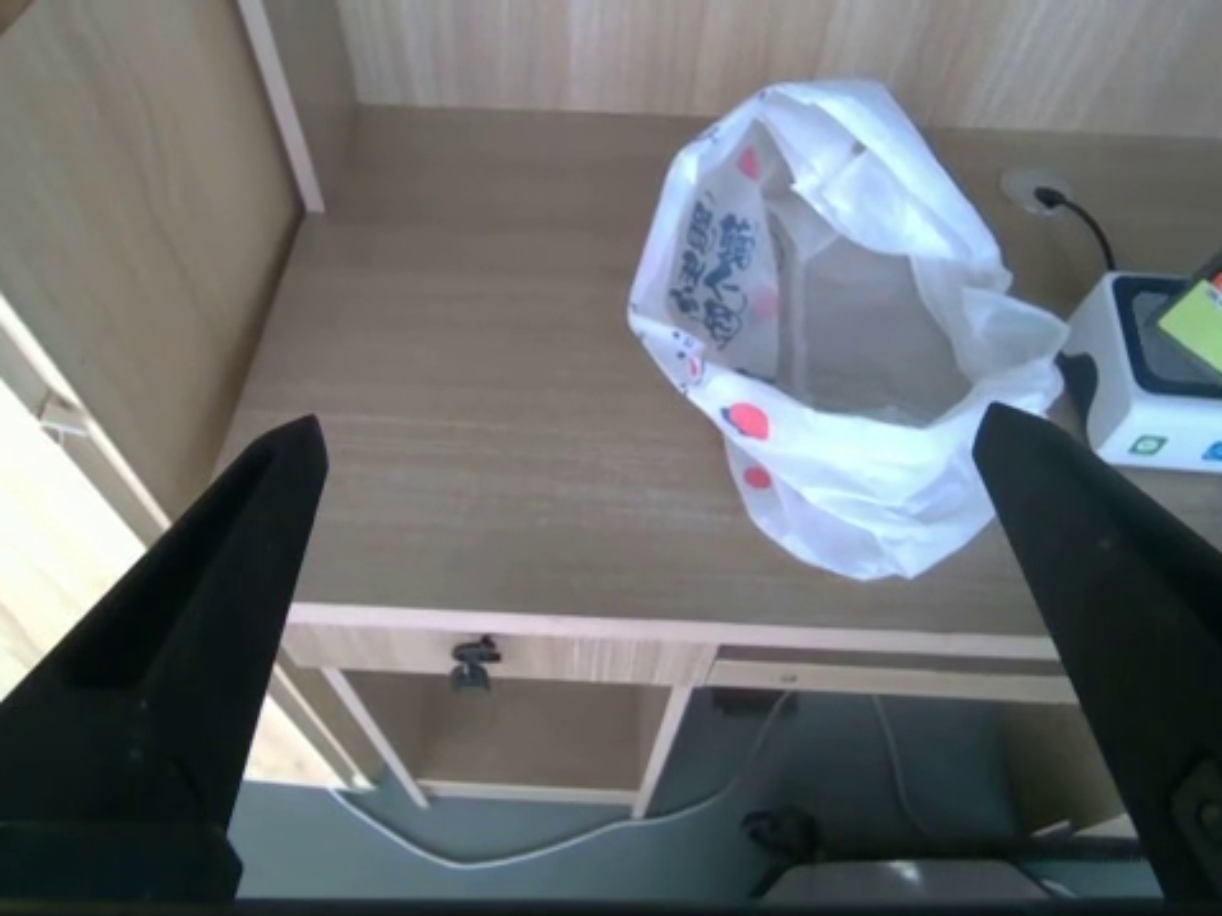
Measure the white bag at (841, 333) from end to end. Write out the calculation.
Physical size ≈ 27.2 cm
Opposite edges: (696, 142), (986, 524)
Apparent size = √((986 − 696)² + (524 − 142)²) = 480 px
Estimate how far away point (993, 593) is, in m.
0.49
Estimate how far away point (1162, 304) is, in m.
0.49
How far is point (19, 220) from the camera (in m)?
0.37
